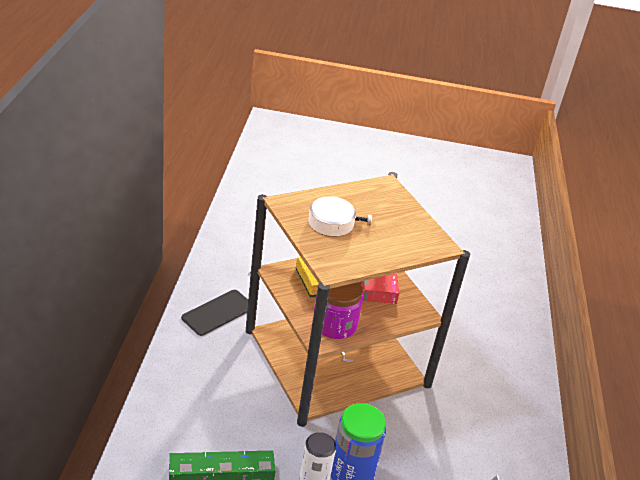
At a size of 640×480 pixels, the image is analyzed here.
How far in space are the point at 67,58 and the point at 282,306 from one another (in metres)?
0.710

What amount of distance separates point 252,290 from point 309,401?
0.276 metres

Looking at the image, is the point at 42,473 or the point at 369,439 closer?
the point at 369,439

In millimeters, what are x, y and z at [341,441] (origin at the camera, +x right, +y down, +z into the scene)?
(37, 351, 1466)

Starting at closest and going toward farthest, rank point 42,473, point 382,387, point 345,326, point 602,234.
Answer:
point 345,326
point 382,387
point 42,473
point 602,234

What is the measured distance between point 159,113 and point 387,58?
2.237 m

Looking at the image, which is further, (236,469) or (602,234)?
(602,234)

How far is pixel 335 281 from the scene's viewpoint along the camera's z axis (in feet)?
4.715

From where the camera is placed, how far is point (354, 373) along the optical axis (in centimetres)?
174.7

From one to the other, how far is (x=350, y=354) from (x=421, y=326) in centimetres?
22.0

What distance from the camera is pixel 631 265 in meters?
3.359

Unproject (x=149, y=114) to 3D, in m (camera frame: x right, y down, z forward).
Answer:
(-0.509, -0.375, 2.514)

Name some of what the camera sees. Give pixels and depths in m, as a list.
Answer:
- box [381,289]: 1.657 m

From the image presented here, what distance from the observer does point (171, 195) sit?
132.30 inches

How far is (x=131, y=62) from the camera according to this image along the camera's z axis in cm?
224.3

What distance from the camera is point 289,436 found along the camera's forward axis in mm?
1610

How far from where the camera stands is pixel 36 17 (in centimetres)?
448.2

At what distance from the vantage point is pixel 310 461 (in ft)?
4.708
